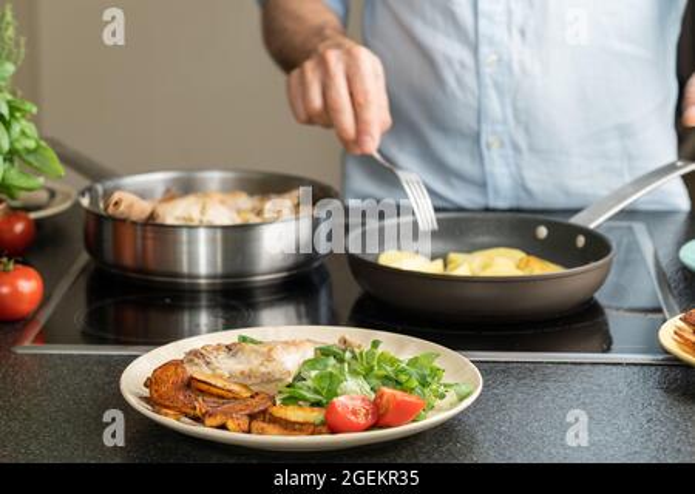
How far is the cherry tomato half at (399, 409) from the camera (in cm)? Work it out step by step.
Edges: (374, 404), (425, 404)
Real size ≈ 4.1 cm
Size in the image = 425 - 374 = 51 px
Focal length ≈ 1970 px
Depth = focal length × real size / size in the image = 1970 × 4.1 / 51 = 158.4 cm
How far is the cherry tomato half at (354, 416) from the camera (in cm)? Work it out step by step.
Edges: (324, 414), (377, 414)
Real size ≈ 4.3 cm
Size in the image = 377 - 324 = 53 px
Depth = focal length × real size / size in the image = 1970 × 4.3 / 53 = 159.8 cm
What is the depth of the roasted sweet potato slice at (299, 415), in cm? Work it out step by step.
Edges: (268, 411), (324, 417)
Real size ≈ 4.6 cm
Size in the image = √((324 - 268)² + (417 - 411)²) = 56 px
Depth = focal length × real size / size in the image = 1970 × 4.6 / 56 = 161.8 cm
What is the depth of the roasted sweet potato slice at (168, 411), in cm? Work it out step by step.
Edges: (152, 407), (184, 417)
Real size ≈ 2.8 cm
Size in the image = √((184 - 152)² + (417 - 407)²) = 34 px
Depth = focal length × real size / size in the image = 1970 × 2.8 / 34 = 162.2 cm
